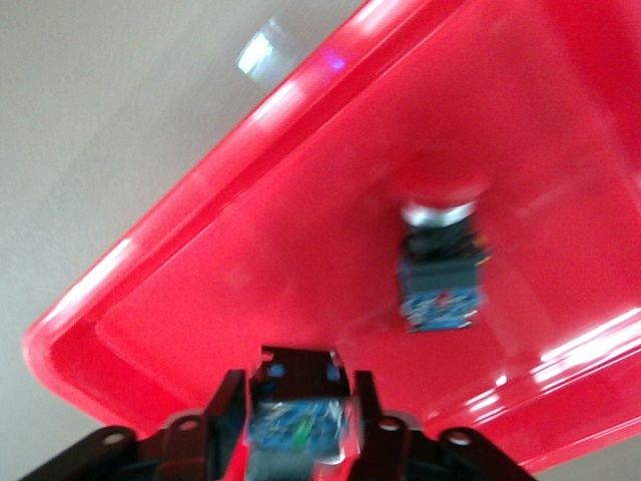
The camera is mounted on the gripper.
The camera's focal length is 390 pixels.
Which is closest to the camera between the spot at pixel x=594, y=75 and the spot at pixel x=451, y=435?
The spot at pixel x=451, y=435
Tell me how far it is between the spot at pixel x=240, y=137 and the red tray at x=301, y=200.
Roughly 5.2 cm
From this vantage point, how far off is the spot at pixel x=240, y=137?
Roughly 14.4 cm
Which is the more faraway one, the spot at pixel x=265, y=436 or the spot at pixel x=618, y=359?
The spot at pixel x=618, y=359
If I'm looking through this camera, how far away is the red tray at x=301, y=200?
Roughly 18.8 cm
Tell me the distance between the camera and the spot at pixel x=251, y=251.
Roughly 20.4 cm
distance camera the spot at pixel x=625, y=236
Roughly 19.0 cm
Judging from the image, how far is the spot at pixel x=618, y=359 from the spot at pixel x=451, y=435?
Roughly 18.7 cm
